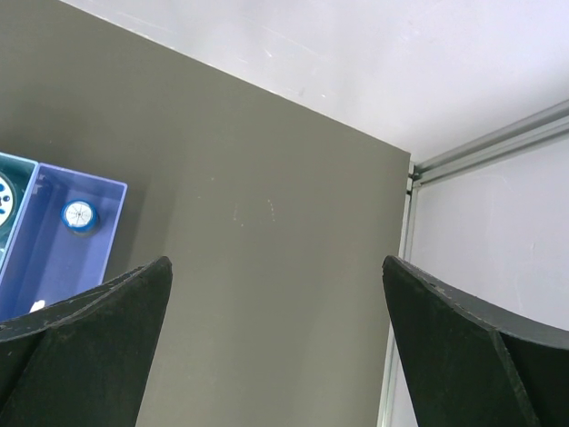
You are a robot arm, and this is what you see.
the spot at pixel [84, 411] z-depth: 3.3 in.
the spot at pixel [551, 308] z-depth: 14.5 in.
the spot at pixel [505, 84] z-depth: 15.4 in.
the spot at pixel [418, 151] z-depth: 22.0 in.
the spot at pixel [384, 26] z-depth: 13.9 in.
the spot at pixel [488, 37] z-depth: 13.3 in.
